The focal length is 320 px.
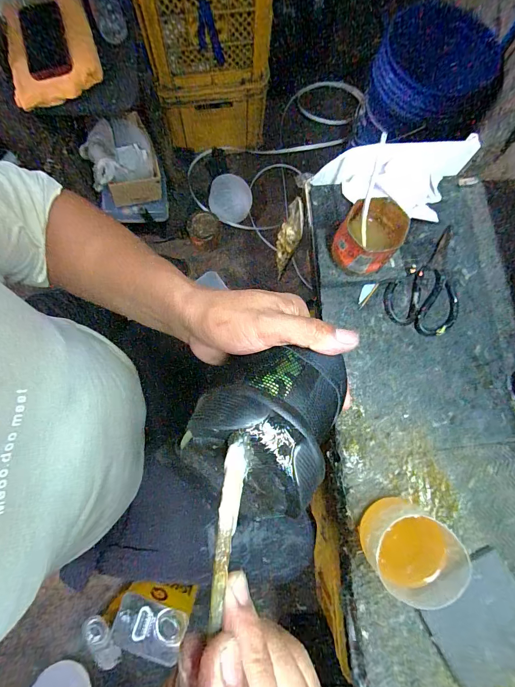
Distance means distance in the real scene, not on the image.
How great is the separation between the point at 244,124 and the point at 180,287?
1.101m

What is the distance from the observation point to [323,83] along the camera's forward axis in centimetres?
110.4

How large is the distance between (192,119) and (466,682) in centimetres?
140.5

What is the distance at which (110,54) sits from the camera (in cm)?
72.9

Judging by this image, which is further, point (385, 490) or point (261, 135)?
point (261, 135)

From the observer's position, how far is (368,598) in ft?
1.305

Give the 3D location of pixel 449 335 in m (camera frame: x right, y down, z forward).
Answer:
(0.276, -0.012, 0.480)

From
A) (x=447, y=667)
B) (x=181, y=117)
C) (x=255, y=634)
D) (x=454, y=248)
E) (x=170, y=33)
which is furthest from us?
(x=181, y=117)

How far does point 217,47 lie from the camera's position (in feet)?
2.896

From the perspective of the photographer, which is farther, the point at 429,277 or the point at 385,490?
the point at 429,277

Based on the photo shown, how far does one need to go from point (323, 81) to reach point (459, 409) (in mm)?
1170

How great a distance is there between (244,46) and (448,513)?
3.824 feet

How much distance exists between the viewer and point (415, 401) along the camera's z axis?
459 millimetres

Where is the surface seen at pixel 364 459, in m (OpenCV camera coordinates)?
(0.141, 0.155, 0.435)

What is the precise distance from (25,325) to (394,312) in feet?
1.479

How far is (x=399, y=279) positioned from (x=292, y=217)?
0.215 m

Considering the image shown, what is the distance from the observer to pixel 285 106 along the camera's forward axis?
115.7 centimetres

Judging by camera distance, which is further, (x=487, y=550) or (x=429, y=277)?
(x=429, y=277)

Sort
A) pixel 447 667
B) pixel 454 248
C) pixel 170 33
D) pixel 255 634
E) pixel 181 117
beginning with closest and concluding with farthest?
pixel 255 634 → pixel 447 667 → pixel 454 248 → pixel 170 33 → pixel 181 117

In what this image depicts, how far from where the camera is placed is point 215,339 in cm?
23.1

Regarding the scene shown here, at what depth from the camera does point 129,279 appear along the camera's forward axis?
287 millimetres

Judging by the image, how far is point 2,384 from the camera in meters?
0.206

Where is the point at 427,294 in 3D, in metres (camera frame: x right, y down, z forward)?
(0.250, -0.074, 0.490)
